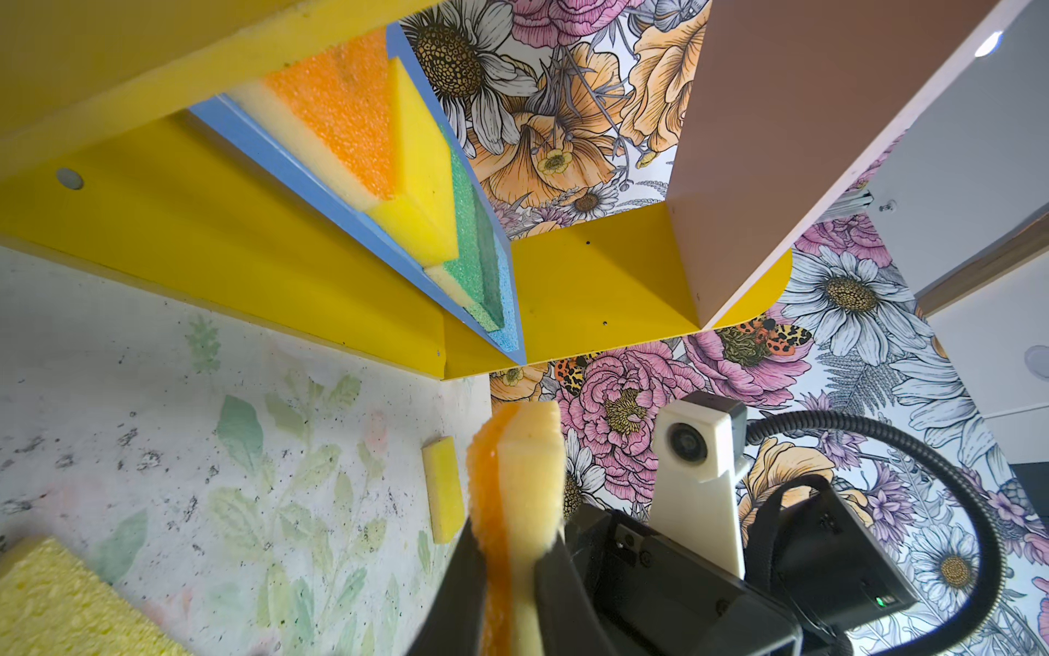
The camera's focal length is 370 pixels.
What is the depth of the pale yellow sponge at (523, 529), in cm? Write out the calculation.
Real span ≈ 1.8 cm
Opposite edges: (472, 531), (559, 528)
Span in the image = √((559 - 472)² + (531 - 528)²) = 87 px
Distance = focal length · real span / span in the image = 370 · 1.8 / 87 = 7.7 cm
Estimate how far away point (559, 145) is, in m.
0.670
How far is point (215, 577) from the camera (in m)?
0.221
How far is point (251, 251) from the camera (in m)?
0.275
